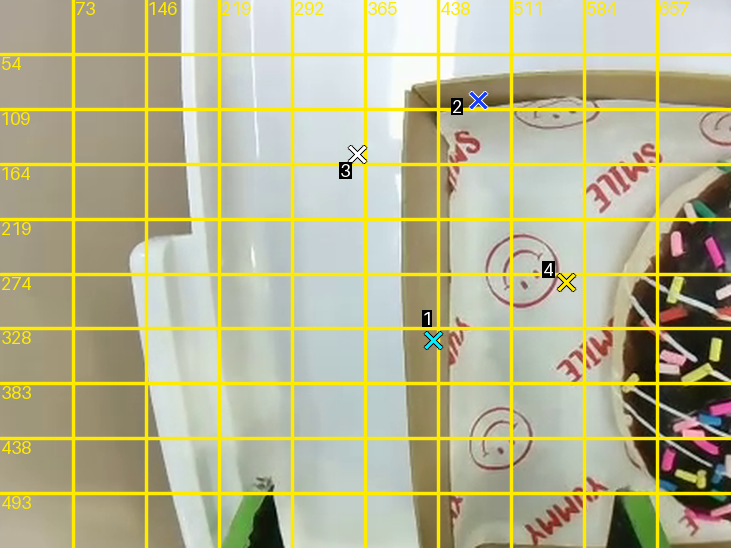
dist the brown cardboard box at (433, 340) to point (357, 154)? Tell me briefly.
I'd say 4.8 cm.
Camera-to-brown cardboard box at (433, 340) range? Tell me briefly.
Roughly 14.1 cm.
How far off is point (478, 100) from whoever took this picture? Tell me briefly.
Estimated at 13.1 cm.
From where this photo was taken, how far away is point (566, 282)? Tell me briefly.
That's 14.1 cm.
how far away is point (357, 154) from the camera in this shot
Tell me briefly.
That's 14.1 cm.
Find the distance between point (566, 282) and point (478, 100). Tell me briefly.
Around 4.8 cm.
